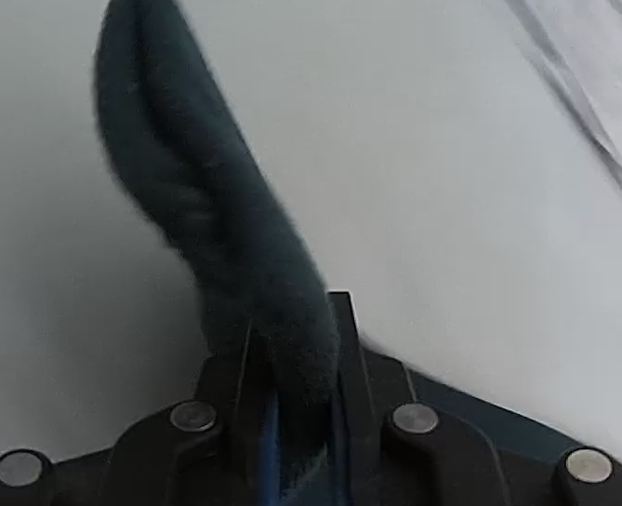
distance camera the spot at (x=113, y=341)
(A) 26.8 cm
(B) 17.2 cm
B

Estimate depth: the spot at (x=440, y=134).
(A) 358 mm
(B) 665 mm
A

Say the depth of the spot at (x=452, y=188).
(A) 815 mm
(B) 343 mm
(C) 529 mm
B

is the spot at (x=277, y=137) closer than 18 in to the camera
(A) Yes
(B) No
A

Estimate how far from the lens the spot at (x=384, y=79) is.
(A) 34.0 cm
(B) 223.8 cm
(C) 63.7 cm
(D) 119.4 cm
A

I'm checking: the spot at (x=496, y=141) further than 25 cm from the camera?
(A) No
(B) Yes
B

